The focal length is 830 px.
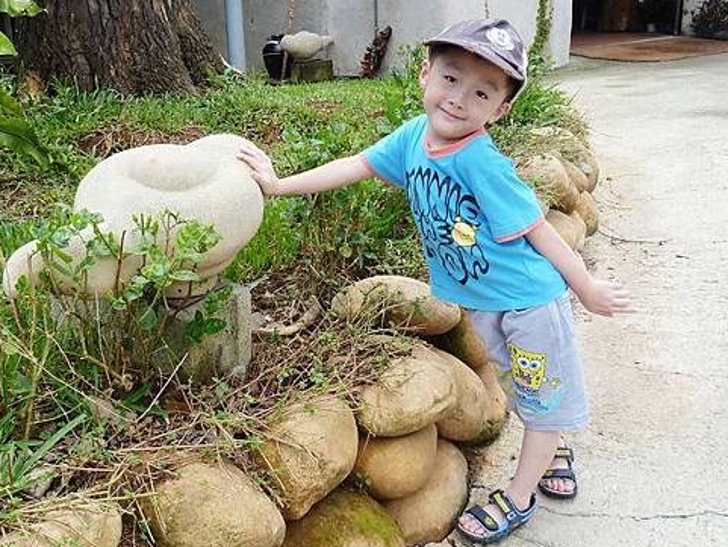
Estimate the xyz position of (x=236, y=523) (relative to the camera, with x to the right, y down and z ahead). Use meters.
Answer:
(-0.25, 0.50, 1.66)

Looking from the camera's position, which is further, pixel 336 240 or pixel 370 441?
pixel 336 240

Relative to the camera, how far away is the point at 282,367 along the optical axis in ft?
6.99

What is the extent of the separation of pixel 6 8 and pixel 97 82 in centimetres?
101

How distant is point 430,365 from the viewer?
7.33ft

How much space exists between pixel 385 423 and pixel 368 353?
0.81 ft

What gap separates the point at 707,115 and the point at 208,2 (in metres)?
4.77

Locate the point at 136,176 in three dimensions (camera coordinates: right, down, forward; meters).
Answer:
(-0.50, -0.21, 1.82)

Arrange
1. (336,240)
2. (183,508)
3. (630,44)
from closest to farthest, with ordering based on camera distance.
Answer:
(183,508) < (336,240) < (630,44)

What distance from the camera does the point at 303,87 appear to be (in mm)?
5958

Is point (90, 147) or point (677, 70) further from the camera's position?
point (677, 70)

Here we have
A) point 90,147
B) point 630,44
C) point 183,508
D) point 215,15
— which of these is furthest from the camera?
point 630,44

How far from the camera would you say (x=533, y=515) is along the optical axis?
2318 millimetres

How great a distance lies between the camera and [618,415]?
272 centimetres

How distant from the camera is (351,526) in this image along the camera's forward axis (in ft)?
6.51

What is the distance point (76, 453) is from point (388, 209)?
149cm

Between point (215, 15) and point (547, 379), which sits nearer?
point (547, 379)

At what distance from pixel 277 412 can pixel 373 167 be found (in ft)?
2.38

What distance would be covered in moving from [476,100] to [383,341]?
2.27ft

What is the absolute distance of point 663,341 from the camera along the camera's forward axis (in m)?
3.12

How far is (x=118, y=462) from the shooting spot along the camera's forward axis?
1701 mm

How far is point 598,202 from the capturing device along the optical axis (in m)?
4.43

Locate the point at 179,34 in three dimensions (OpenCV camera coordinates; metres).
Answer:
(-1.04, -1.35, 4.66)
